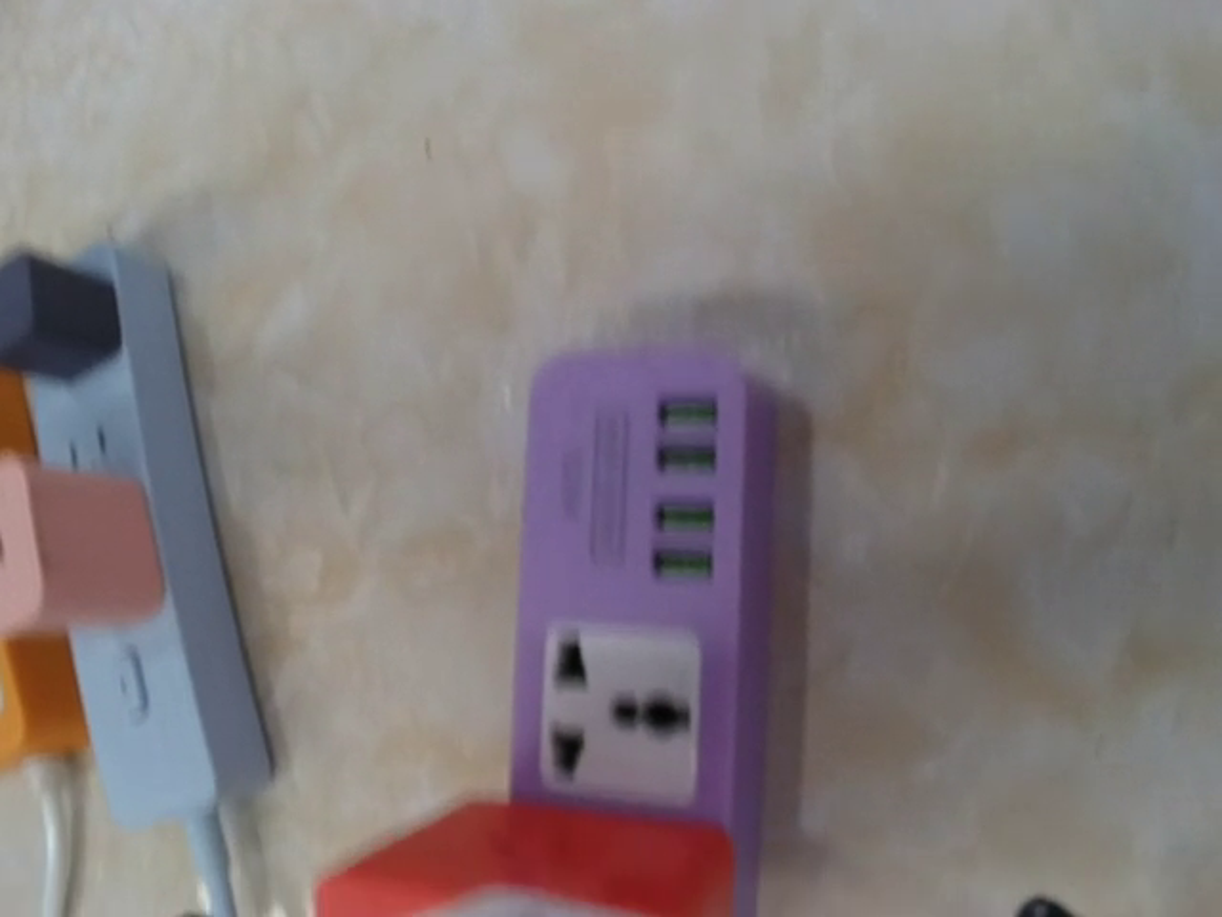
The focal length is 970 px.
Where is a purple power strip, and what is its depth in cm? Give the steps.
Pixel: (652, 453)
Edges: (636, 812), (656, 350)
Span in the image = √((656 - 636)² + (812 - 350)²) = 462 px
True span ≈ 9.5 cm
Distance from the camera = focal length × true span / span in the image = 970 × 9.5 / 462 = 19.9 cm
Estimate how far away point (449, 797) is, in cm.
24.1
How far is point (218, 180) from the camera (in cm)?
29.6
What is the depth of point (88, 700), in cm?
25.3
